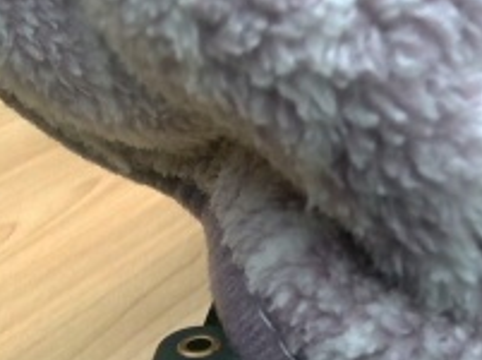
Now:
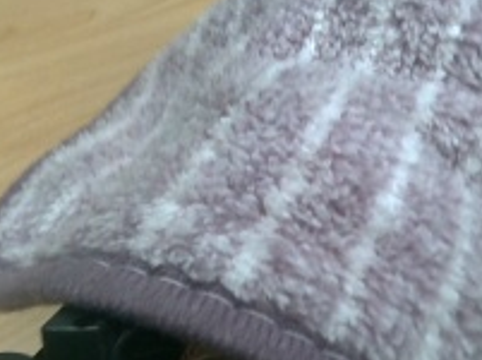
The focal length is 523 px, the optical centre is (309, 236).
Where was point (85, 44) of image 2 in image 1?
[2, 270]
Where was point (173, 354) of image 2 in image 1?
on the gripper
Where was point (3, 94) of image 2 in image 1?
out of view
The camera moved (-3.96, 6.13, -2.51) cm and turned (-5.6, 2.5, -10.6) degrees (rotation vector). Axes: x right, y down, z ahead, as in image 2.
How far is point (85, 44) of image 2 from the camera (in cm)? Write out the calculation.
Same point in image 1: (2, 270)
Lens distortion: small
With the camera's turn undone = (2, 270) rotated by (5.6, -2.5, 10.6) degrees = (-27, 158)
Parallax in y = 158 - 44 = 114 px
Pixels from centre = 158 - 236 = -78 px
Depth = (focal length · move down - pixels from centre · move ahead) / parallax = (523 · 6.13 - (-78) · (-2.51)) / 114 = (3205.99 - 195.78) / 114 = 3010.21 / 114 = 26.4 cm
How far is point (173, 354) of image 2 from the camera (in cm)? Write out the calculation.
Same point in image 1: it moves with the camera, so can't triangulate
Depth ≈ 8.6 cm
